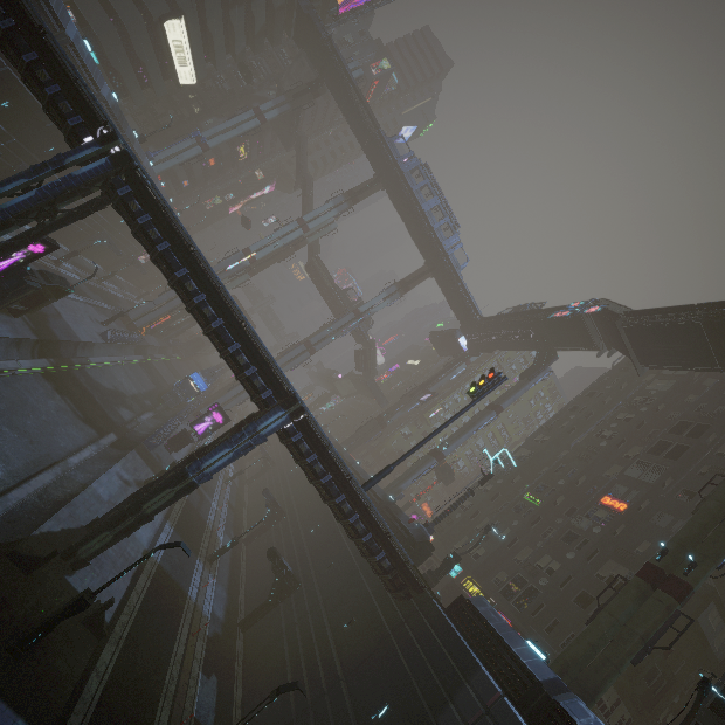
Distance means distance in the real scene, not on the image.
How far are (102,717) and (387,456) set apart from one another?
60341 millimetres

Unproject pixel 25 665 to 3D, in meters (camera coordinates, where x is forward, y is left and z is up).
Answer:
(11.98, 10.87, -9.79)

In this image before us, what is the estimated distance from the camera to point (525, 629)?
88.0ft

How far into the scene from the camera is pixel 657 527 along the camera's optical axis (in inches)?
1118

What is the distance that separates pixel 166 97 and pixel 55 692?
7313cm

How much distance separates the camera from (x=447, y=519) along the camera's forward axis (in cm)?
3930

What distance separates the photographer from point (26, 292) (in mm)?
22148

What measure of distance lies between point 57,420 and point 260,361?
16.7m

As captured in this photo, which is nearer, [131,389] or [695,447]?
[695,447]

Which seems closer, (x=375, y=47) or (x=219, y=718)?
(x=219, y=718)

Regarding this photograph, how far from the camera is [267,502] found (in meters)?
38.2

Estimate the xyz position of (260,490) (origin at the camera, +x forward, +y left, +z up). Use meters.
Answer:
(50.67, 13.90, -17.44)

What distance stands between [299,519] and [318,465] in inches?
844

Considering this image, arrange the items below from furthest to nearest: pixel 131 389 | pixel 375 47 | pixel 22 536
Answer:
1. pixel 375 47
2. pixel 131 389
3. pixel 22 536

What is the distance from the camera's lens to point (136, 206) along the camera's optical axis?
16382 mm

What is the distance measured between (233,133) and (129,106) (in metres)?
20.0

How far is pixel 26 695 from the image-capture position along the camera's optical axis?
1148cm

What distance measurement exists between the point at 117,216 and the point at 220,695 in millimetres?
51982

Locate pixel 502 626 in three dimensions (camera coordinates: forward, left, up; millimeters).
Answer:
(17539, -6601, -12482)

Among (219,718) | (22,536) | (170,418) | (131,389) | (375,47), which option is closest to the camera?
(22,536)

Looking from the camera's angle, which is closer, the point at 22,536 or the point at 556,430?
the point at 22,536

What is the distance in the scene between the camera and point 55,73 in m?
15.4

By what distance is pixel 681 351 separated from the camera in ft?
95.1
